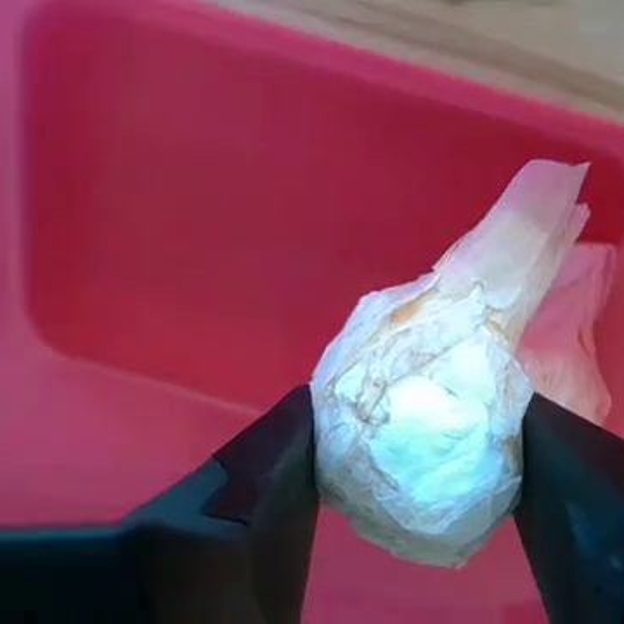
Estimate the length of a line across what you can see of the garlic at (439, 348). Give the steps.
True size ≈ 3.1 cm
Opposite edges: (344, 326), (524, 369)
Size in pixels = √((524 − 344)² + (369 − 326)²) = 185 px
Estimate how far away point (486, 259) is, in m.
0.104
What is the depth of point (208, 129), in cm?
14.5
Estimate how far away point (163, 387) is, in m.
0.184
